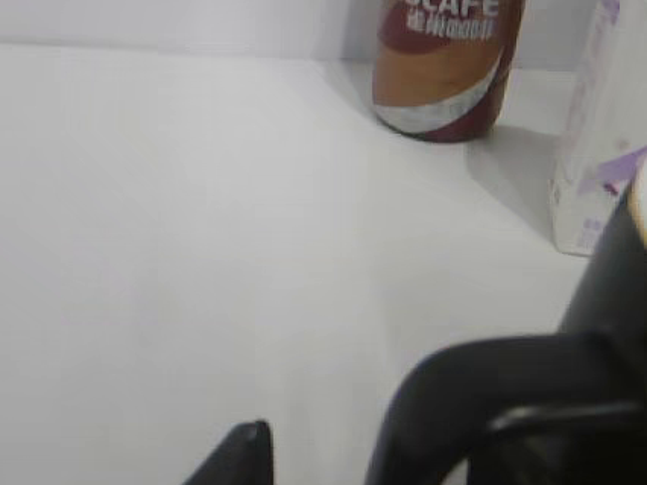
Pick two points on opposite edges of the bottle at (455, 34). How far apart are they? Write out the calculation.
Real span ~ 5.2 cm
Edges: (382, 25), (514, 42)
Apparent span = sqrt((514 - 382)**2 + (42 - 25)**2) = 133 px
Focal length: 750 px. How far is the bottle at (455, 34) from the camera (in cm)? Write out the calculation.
Distance = focal length * real span / apparent span = 750 * 5.2 / 133 = 29.3 cm
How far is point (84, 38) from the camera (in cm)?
35.1
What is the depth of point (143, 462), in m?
0.163
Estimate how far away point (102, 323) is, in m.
0.199
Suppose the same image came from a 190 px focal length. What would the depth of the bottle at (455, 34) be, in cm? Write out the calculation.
Distance = focal length * real span / apparent span = 190 * 5.2 / 133 = 7.4 cm
